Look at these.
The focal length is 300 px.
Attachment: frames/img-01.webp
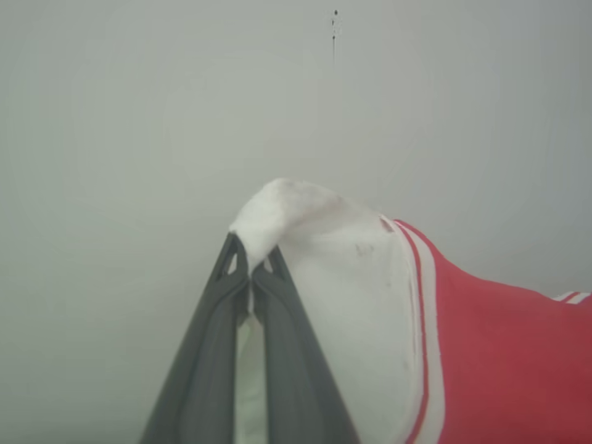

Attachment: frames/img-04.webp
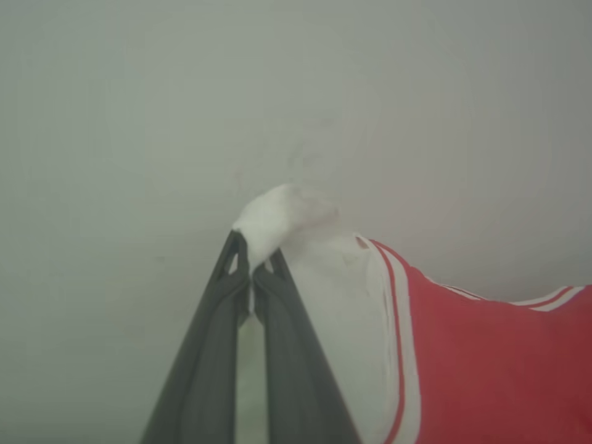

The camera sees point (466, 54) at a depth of 22 centimetres.
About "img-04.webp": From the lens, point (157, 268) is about 25 centimetres away.
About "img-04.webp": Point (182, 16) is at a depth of 18 centimetres.
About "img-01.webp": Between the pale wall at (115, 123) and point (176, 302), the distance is 25 centimetres.
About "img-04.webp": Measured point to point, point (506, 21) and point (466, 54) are 4 centimetres apart.
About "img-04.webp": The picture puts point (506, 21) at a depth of 22 centimetres.
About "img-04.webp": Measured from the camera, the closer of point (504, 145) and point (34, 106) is point (34, 106).
